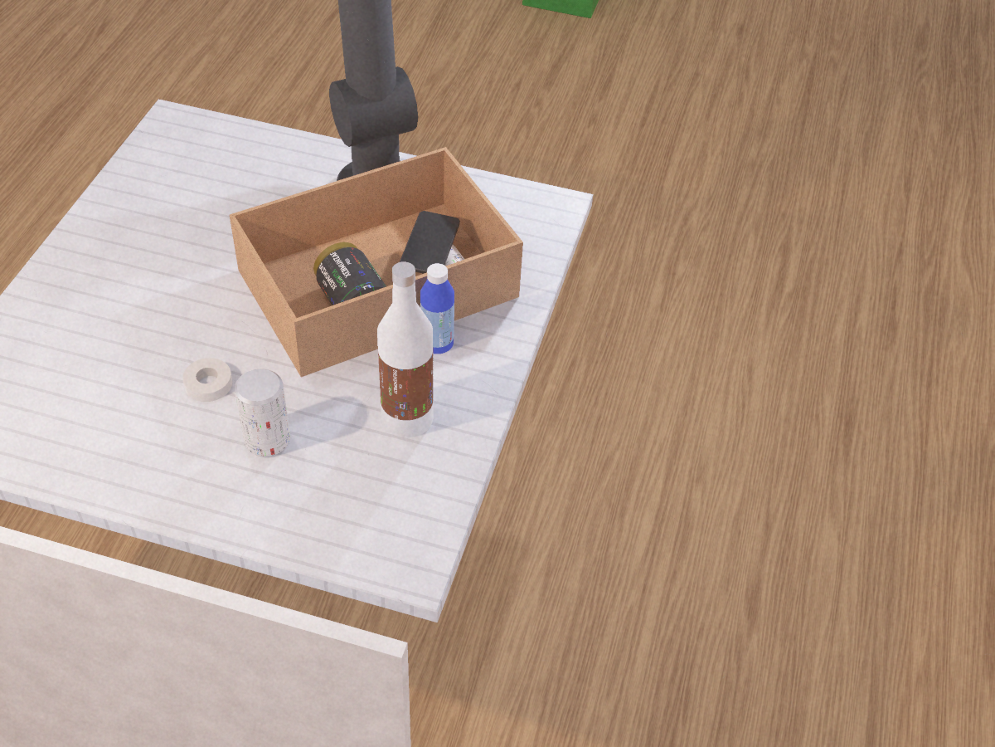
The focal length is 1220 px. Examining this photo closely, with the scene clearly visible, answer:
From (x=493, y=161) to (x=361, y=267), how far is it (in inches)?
64.47

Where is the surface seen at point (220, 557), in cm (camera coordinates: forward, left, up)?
(165.7, 37.4, -24.8)

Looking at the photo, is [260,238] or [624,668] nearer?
[260,238]

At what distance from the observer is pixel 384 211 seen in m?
2.06

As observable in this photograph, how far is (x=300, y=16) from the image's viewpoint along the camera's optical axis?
3.90 metres

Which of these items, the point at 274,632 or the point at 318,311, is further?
the point at 318,311

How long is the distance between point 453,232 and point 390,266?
0.12m

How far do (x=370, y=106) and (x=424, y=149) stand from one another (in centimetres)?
154.9

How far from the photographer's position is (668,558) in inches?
102.45

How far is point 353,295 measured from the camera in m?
1.85

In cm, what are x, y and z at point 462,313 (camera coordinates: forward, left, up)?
(193.9, 5.6, 9.5)

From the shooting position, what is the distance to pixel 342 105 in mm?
1952

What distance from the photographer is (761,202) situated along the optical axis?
338.3 cm

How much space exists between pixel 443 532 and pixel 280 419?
276 mm

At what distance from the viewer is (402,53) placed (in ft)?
12.41

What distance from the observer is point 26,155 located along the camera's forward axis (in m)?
3.39

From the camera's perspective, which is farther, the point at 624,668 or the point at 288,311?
the point at 624,668
